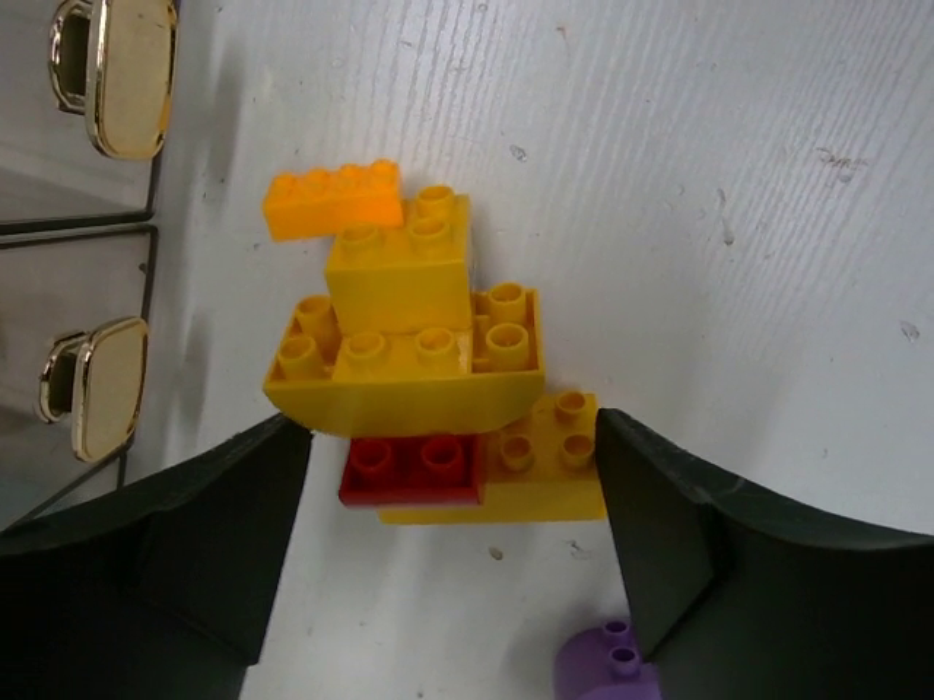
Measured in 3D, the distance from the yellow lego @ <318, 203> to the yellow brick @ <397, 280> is 27 mm.
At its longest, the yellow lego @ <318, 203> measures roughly 32 mm.
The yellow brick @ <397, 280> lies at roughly 122 mm from the camera.
